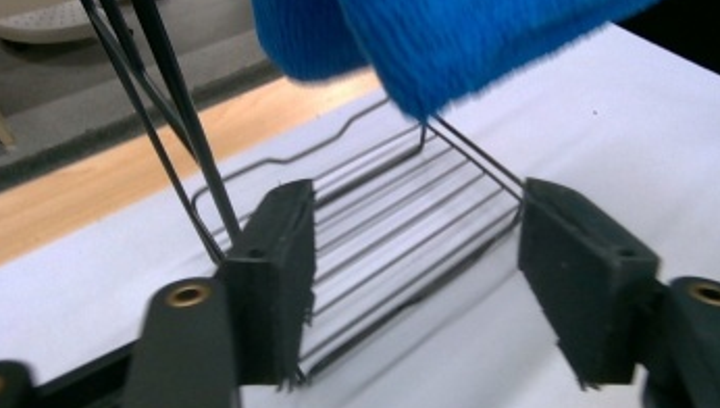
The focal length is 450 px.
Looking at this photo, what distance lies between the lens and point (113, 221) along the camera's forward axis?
346mm

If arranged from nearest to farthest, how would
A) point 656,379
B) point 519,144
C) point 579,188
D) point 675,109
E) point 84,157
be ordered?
point 656,379 → point 579,188 → point 519,144 → point 675,109 → point 84,157

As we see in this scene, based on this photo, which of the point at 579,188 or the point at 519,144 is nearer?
the point at 579,188

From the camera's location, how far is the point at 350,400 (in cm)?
26.9

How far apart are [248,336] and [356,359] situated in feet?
0.733

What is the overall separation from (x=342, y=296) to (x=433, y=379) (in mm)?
79

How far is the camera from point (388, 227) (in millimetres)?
347

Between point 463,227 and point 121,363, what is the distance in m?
0.304

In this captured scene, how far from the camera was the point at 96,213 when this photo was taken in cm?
37.3

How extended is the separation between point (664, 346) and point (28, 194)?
45.7 cm

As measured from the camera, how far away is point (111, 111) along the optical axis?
1.349 m

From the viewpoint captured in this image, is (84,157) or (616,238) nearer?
(616,238)

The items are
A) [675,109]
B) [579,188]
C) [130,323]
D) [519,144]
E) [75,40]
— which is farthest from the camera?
[75,40]

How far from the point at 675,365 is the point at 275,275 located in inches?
2.31

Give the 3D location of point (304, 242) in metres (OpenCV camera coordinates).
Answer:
(-0.010, 0.007, 0.087)

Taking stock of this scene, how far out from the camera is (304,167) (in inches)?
15.20

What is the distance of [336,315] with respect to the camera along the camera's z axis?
302 mm

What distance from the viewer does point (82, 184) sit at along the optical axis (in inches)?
15.49

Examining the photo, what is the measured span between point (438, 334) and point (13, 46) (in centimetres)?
186.2

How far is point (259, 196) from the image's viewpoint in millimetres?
365

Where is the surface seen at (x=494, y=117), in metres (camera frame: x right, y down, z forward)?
(0.131, -0.084, 0.433)

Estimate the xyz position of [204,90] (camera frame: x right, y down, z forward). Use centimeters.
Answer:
(-48.7, -35.7, 141.8)

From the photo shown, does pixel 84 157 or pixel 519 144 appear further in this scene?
pixel 84 157
